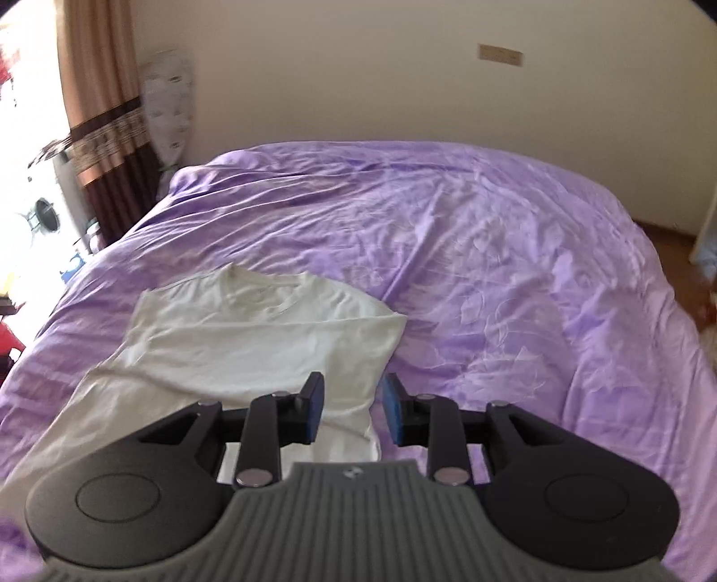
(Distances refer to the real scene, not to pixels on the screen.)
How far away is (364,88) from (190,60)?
43.92 inches

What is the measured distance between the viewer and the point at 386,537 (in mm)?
42

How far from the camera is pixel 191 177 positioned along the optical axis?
3.077ft

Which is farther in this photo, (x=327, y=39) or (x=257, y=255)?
(x=327, y=39)

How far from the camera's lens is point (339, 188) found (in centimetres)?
90.9

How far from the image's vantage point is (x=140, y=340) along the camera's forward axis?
525mm

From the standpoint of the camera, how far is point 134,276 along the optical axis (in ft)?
2.084

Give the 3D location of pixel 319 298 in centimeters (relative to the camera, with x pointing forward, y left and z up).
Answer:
(58.9, 6.0, 0.4)

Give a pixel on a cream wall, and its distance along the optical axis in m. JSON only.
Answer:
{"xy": [359, 88], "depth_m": 1.601}

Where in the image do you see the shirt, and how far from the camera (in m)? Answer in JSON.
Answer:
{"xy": [252, 339], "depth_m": 0.537}

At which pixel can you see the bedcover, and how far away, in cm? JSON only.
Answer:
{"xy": [514, 287], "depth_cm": 55.8}

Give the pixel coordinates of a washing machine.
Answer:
[40,215]

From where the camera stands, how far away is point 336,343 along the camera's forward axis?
51.8cm

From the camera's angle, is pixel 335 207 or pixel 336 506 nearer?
pixel 336 506

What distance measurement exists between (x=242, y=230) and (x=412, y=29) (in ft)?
4.997

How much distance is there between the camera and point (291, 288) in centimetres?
61.5

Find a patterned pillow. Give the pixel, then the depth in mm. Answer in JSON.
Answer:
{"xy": [171, 103], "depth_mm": 1558}

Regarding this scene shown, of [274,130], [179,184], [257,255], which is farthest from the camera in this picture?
[274,130]

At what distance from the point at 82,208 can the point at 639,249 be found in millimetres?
2739

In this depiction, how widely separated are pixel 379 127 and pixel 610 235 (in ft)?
4.726

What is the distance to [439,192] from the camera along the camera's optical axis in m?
0.858

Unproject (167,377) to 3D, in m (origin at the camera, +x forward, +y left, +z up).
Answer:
(0.470, 0.299, -0.122)
